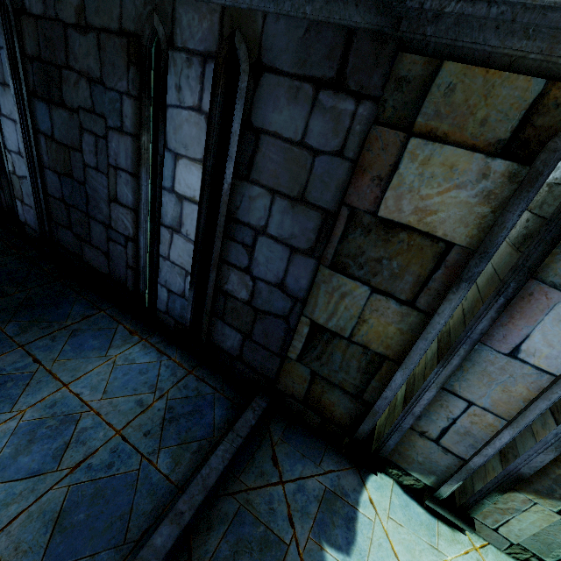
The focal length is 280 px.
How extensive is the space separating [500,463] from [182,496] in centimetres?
302

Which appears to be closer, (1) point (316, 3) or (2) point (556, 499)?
(1) point (316, 3)

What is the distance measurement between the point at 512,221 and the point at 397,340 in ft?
4.34

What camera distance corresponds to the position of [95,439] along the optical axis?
286 centimetres

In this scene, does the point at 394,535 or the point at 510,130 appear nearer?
the point at 510,130

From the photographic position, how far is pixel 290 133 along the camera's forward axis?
8.08 feet

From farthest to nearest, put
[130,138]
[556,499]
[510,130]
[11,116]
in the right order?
[11,116] → [130,138] → [556,499] → [510,130]

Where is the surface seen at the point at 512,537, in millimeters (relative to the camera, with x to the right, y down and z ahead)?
(2339, 2596, 2830)

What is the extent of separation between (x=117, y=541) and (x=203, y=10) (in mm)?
4527

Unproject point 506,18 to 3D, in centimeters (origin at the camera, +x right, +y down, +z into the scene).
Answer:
(129, -149, 160)

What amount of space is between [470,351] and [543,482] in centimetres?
142

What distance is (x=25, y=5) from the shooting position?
11.1 feet

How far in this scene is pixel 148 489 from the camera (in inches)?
103

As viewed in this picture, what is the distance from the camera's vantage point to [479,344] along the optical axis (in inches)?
93.0

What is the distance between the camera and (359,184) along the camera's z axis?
7.77 feet

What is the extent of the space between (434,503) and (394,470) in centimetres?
45

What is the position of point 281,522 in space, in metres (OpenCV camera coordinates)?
(0.01, 2.31, 2.67)

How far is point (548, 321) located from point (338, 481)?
8.44ft

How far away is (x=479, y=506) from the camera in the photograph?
2834 mm

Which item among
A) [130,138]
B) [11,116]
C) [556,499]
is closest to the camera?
[556,499]

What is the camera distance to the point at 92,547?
7.28ft

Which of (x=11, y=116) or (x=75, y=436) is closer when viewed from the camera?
(x=75, y=436)

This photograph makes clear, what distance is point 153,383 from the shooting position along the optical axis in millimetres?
3553
